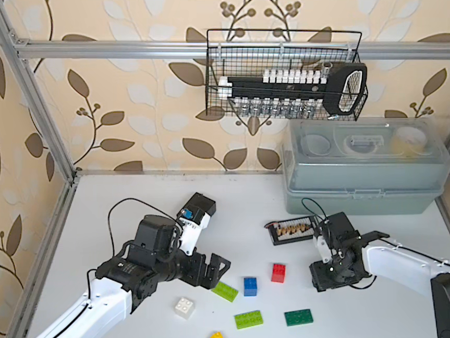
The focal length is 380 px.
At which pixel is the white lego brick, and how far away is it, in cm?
(184, 307), 90.4 cm
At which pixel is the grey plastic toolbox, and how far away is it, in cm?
(330, 165), 96.0 cm
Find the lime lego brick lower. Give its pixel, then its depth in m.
(248, 319), 0.916 m
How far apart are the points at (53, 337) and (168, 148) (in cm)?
80.5
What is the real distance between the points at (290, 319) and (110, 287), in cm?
49.5
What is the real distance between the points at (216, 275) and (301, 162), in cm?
41.3
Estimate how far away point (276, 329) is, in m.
0.906
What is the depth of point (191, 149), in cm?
119.8
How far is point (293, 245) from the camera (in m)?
1.056
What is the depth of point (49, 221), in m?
1.175
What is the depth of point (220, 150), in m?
1.199
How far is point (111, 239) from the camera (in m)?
0.681
